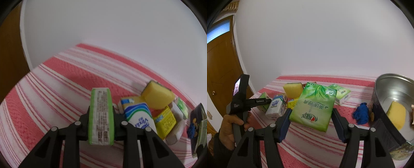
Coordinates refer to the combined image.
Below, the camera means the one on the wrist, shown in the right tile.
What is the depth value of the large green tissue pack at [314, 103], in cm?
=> 10.7 centimetres.
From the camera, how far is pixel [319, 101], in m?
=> 0.109 metres.
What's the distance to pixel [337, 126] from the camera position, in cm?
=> 8.2 centimetres.
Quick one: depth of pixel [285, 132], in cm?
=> 7.7 centimetres.
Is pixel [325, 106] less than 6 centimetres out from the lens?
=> No.
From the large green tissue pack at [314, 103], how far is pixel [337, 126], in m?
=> 0.043 metres.
